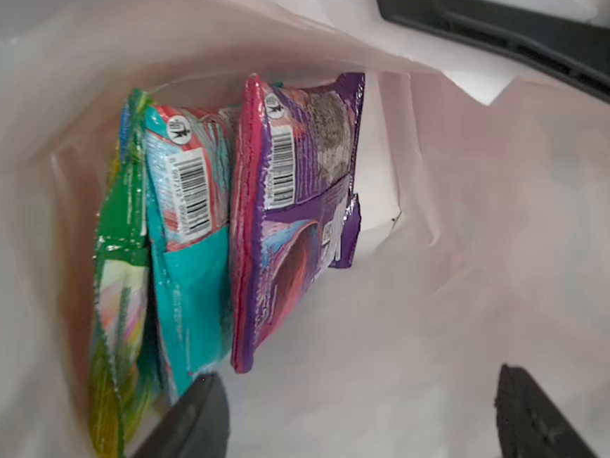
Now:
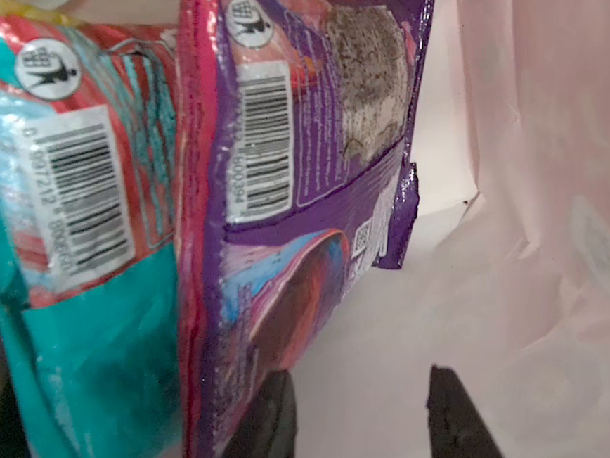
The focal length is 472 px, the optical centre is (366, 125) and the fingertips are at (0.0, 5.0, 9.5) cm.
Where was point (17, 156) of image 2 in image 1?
[166, 172]
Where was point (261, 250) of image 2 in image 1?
[279, 225]
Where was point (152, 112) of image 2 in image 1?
[218, 152]
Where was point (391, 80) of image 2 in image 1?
[341, 135]
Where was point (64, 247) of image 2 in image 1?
[184, 219]
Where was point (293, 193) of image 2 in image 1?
[294, 194]
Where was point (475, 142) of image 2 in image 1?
[396, 176]
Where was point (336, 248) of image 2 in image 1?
[315, 232]
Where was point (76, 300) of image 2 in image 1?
[187, 249]
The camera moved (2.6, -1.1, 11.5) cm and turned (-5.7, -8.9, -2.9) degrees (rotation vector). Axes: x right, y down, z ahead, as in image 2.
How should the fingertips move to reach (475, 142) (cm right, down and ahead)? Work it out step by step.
In image 1: (396, 176)
Lens distortion: small, but non-square pixels can throw off triangulation
Estimated depth ~ 26.5 cm
Right of the camera = (x - centre x) * depth / focal length = (475 - 366) * 26.5 / 472 = 6.1 cm
Down from the camera = (y - centre y) * depth / focal length = (142 - 125) * 26.5 / 472 = 1.0 cm
Offset = (right, down, depth) - fingertips = (6.1, 1.0, 26.5) - (0.0, 5.0, 9.5) = (6.1, -4.0, 17.0) cm
Is that point where the fingertips would close? no
